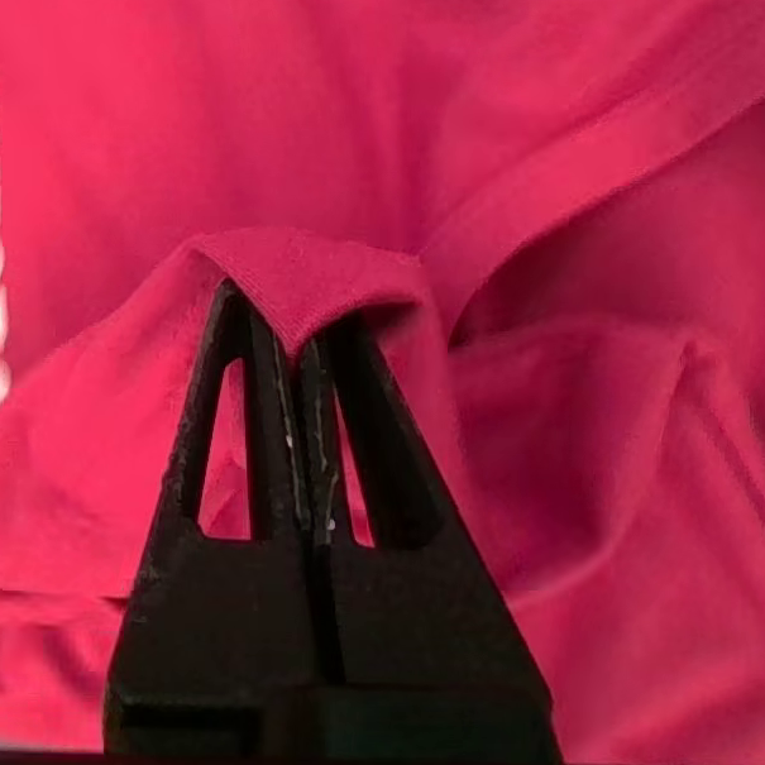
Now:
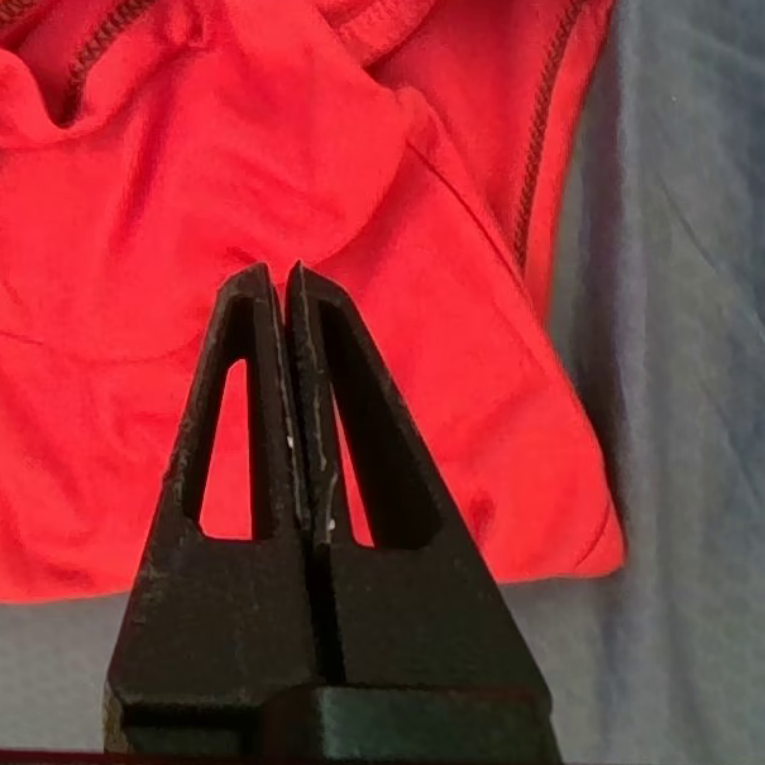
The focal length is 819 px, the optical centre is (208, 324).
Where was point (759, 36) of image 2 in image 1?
out of view
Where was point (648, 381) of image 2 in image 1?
out of view
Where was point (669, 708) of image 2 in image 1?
out of view
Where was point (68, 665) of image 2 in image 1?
out of view
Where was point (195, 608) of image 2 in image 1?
on the gripper
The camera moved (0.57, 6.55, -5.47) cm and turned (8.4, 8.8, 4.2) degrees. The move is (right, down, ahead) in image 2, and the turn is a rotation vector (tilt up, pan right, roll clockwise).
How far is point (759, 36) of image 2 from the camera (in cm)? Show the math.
Same point in image 1: out of view, so can't triangulate
Depth ~ 20.0 cm
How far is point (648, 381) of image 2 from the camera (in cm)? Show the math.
Same point in image 1: out of view, so can't triangulate
Depth ~ 21.1 cm
